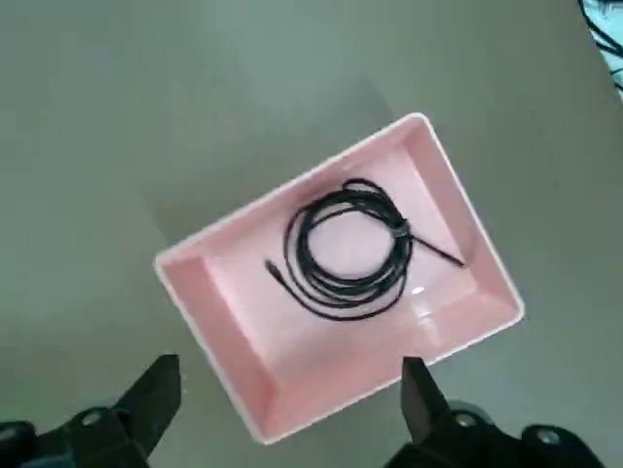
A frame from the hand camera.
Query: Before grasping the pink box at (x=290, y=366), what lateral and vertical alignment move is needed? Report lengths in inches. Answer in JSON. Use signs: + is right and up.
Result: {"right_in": -1.1, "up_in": -6.6}
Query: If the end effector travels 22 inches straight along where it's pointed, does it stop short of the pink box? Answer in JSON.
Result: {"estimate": false}
